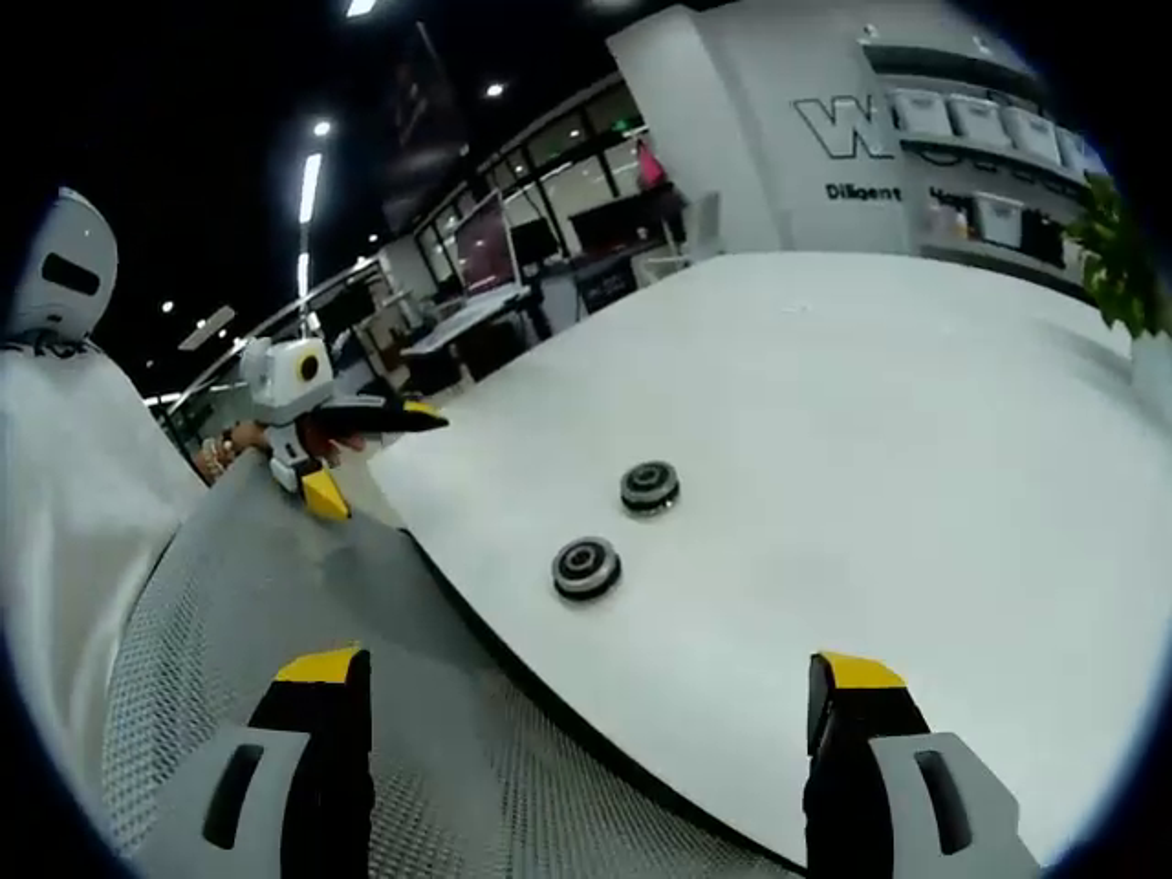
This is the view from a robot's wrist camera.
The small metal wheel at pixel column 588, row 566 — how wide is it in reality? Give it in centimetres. approx. 4.2 centimetres
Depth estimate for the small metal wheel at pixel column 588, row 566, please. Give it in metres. approx. 0.228 metres
